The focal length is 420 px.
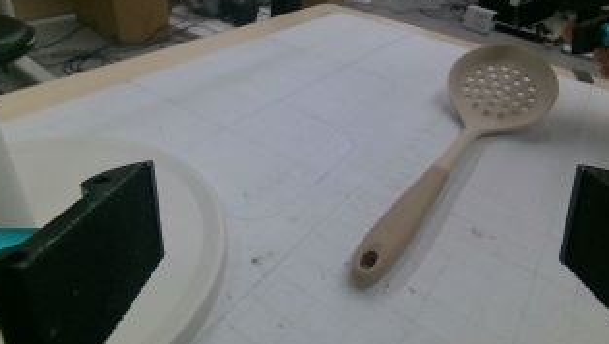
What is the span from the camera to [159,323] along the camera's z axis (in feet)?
0.635

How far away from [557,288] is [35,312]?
268mm

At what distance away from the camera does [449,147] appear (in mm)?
354

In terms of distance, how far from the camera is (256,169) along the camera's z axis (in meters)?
0.313

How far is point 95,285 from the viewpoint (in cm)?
6.8

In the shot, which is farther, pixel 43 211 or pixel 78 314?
pixel 43 211

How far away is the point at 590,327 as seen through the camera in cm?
22.3

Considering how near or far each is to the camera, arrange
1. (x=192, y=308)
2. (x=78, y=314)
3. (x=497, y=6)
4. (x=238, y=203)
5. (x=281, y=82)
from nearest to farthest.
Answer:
1. (x=78, y=314)
2. (x=192, y=308)
3. (x=238, y=203)
4. (x=281, y=82)
5. (x=497, y=6)

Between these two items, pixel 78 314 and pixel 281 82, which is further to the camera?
pixel 281 82

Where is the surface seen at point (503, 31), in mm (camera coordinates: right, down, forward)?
(1523, -1072, 3106)

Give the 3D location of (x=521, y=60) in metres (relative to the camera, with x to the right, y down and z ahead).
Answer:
(0.222, -0.114, 0.416)

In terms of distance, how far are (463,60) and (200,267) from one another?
0.341 meters

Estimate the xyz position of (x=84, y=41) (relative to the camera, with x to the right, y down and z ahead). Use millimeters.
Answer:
(-1100, -654, 2104)

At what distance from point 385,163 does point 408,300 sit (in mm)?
131

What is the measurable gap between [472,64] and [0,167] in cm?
40.7

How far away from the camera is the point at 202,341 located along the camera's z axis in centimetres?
20.1

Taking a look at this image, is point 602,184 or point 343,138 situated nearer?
point 602,184

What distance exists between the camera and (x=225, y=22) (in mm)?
2506

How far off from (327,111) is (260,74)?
3.91 inches

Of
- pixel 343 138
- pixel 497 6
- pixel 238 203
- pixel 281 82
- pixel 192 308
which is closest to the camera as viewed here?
pixel 192 308

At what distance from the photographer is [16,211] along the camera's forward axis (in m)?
0.208

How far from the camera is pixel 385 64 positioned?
1.668 feet

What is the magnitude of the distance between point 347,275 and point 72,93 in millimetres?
304
